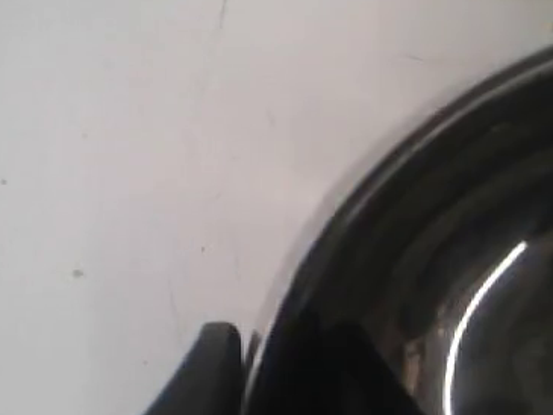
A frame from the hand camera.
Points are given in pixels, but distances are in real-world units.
the point at (161, 340) distance from the point at (50, 373)	0.025 metres.
the point at (194, 361) observed depth	0.102 metres.
measured depth of the point at (176, 323)	0.163 metres.
closer to viewer the point at (346, 399) vs the point at (50, 373)	The point at (346, 399).
distance from the point at (126, 74) to the point at (115, 412)	0.074 metres.
range to the point at (161, 340)	0.164 metres.
